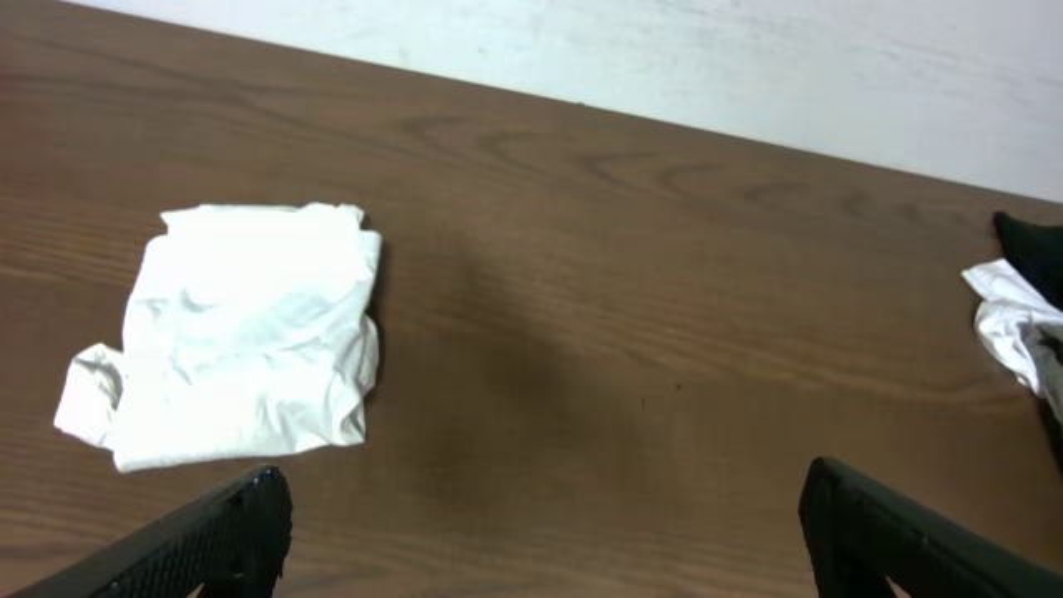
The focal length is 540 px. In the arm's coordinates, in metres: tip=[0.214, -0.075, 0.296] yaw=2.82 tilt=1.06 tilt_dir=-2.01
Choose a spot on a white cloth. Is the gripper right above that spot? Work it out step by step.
White cloth: at (241, 376)
Going straight down, the gripper lands: below the image
Error right in the image ~ -0.139 m
Error up in the image ~ 0.126 m
Image right, in the arm's axes = (cos(yaw), sin(yaw)) = (cos(2.82), sin(2.82)) = (-0.949, 0.316)
Image up, in the arm's axes = (-sin(yaw), cos(yaw)) = (-0.316, -0.949)
Move = error right * image right + error up * image up = -0.139 * (-0.949, 0.316) + 0.126 * (-0.316, -0.949) = (0.092, -0.163) m
Target = tip + move = (0.214, -0.075) + (0.092, -0.163) = (0.306, -0.238) m
Length of the move = sqrt(0.092**2 + (-0.163)**2) = 0.187 m
Lined up (within 0.02 m)? 0.187 >= 0.02, so no
